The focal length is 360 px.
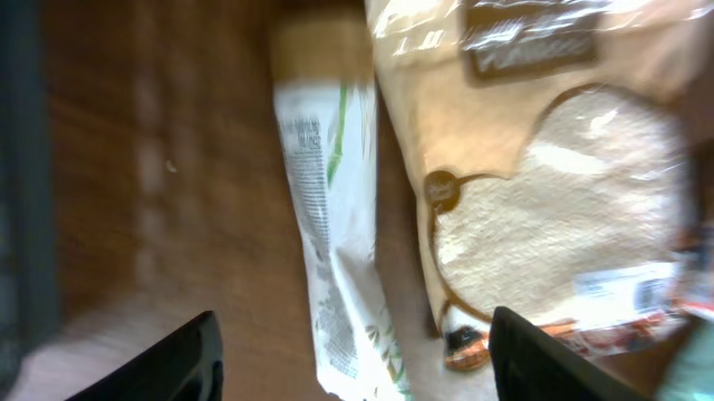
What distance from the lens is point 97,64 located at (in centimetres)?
19.9

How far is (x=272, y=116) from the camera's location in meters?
0.205

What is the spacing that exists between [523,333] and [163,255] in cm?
21.4

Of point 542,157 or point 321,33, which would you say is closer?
point 321,33

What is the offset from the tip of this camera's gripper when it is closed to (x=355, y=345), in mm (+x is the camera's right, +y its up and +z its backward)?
(0, -44, -101)

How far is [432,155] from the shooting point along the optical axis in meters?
0.192

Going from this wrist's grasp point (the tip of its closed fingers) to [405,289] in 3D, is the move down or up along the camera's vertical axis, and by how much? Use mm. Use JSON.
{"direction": "down", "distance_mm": 21}

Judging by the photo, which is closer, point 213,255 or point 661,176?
point 661,176

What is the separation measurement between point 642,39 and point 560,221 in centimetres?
9.7

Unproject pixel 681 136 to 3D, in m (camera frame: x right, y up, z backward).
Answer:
(0.185, 0.038, -0.204)

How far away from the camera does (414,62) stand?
185 mm

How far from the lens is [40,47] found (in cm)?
19.8

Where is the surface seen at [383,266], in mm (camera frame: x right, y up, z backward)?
(16, -40, -224)

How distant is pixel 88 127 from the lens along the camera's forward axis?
20.7 centimetres

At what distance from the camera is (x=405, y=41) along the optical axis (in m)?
0.182

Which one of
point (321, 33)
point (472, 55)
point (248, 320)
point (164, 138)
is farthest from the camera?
point (248, 320)

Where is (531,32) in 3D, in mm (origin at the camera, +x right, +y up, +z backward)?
(86, 84, -177)

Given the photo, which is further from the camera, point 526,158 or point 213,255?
point 213,255

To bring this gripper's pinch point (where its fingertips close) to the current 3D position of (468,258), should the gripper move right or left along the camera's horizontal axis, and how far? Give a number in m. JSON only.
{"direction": "right", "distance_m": 0.063}

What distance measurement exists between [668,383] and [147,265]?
330mm

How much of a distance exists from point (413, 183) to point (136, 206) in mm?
166

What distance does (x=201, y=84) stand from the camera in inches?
7.93

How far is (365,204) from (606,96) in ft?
0.437

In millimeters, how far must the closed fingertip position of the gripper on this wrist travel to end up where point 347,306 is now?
96

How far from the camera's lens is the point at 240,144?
20.8 centimetres

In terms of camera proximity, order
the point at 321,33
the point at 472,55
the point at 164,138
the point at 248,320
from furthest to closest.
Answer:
1. the point at 248,320
2. the point at 164,138
3. the point at 472,55
4. the point at 321,33

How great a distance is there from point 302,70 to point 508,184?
0.395ft
